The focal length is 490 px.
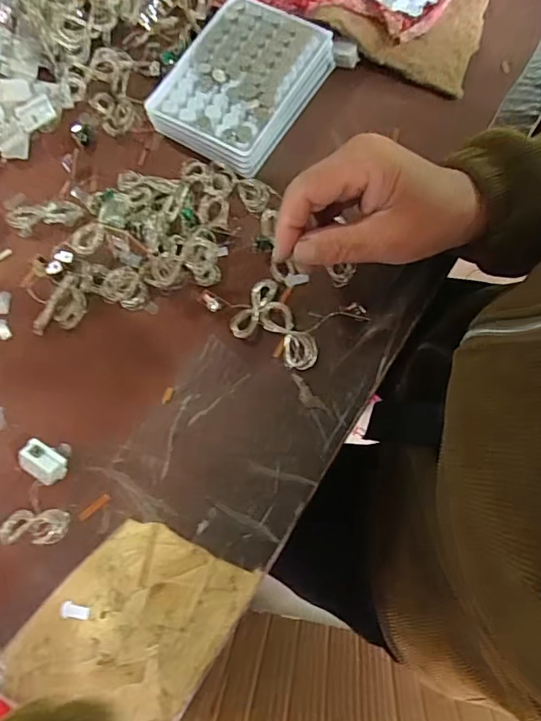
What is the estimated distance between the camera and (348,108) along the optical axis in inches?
15.68

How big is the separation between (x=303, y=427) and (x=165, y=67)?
31.7cm

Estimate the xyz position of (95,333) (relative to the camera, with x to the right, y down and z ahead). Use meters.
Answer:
(-0.126, -0.019, 0.356)

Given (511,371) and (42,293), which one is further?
(42,293)

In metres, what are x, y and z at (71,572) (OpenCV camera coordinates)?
(-0.125, 0.134, 0.310)

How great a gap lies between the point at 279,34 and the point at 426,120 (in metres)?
0.135

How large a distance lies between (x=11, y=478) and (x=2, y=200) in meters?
0.218

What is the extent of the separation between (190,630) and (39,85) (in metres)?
0.423

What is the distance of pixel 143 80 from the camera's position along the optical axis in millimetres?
420

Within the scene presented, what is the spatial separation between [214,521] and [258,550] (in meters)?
0.033

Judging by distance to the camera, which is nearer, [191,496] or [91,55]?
[191,496]

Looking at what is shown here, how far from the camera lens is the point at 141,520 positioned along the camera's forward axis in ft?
1.040

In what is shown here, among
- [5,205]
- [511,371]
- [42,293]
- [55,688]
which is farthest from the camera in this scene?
[5,205]

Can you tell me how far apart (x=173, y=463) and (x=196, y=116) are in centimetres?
25.7

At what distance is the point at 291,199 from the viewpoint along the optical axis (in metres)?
0.279

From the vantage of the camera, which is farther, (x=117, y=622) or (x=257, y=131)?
(x=257, y=131)

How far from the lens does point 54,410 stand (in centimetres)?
34.1

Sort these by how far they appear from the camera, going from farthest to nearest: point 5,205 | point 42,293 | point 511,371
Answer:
point 5,205 > point 42,293 > point 511,371

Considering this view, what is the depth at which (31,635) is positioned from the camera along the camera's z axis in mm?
300

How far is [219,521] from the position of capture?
31.3 centimetres

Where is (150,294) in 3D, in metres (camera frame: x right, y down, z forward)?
(-0.087, -0.048, 0.360)

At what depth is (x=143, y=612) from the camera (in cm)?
30.1

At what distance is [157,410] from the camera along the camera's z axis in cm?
33.8
